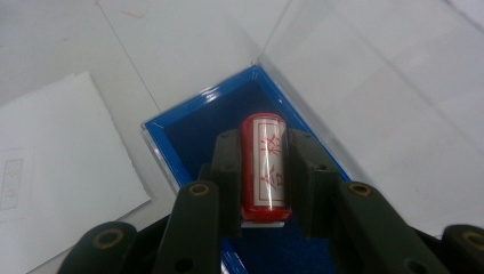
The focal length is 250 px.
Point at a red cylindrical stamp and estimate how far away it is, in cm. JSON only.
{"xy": [263, 128], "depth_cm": 9.7}
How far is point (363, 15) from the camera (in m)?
0.21
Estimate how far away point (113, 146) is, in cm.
15.5
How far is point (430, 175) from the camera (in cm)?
15.8
